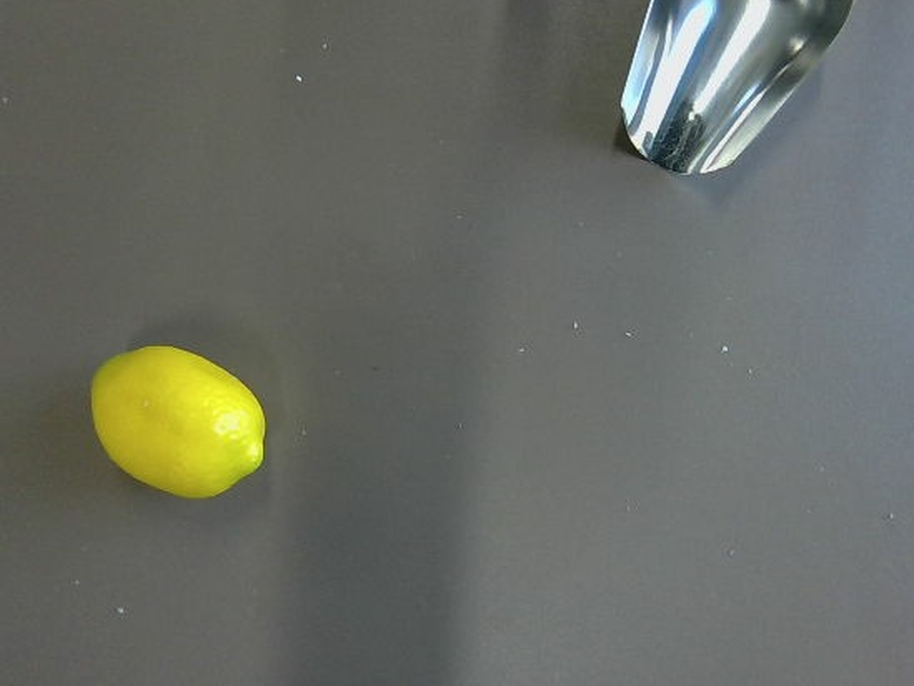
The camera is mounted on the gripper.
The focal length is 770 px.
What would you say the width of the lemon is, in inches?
3.0 in
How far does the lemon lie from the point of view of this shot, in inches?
13.9 in
